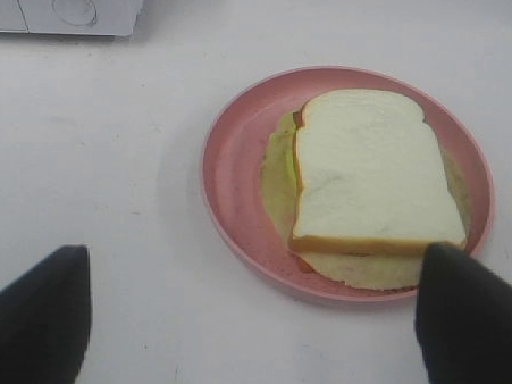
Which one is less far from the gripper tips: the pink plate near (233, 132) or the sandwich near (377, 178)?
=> sandwich
